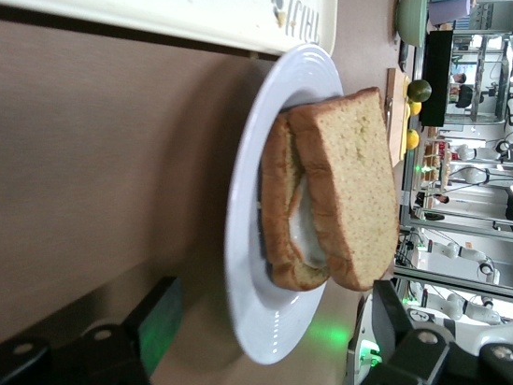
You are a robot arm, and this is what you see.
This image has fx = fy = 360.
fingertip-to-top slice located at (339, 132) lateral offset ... 37 millimeters to the right
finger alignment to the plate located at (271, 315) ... 9 millimeters to the left, then 45 millimeters down
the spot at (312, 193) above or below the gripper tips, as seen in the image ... above
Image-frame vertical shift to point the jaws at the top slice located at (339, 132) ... up
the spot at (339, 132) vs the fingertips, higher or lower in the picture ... higher
